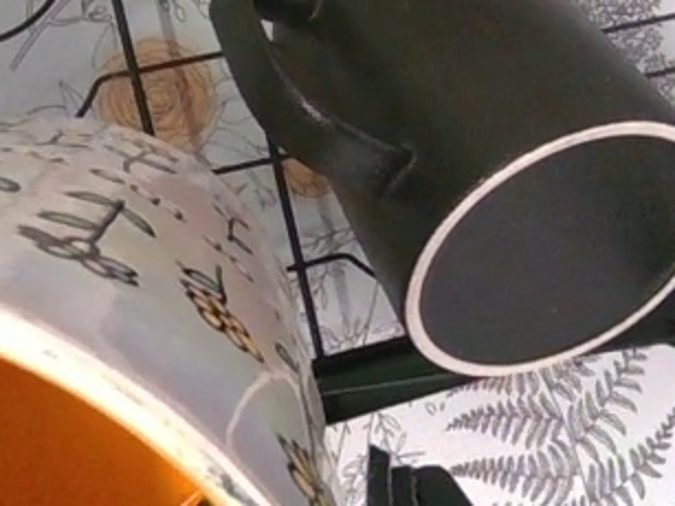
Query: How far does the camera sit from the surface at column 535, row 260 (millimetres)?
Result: Around 224 millimetres.
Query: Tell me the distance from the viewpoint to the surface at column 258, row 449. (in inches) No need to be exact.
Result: Depth: 3 inches.
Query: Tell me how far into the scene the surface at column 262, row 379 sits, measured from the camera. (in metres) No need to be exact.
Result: Around 0.09 metres.
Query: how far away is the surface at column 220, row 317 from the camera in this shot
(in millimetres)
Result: Roughly 91 millimetres from the viewpoint.
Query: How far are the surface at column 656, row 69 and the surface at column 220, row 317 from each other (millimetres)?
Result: They're about 302 millimetres apart.
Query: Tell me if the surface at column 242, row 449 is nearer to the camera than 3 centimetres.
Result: no
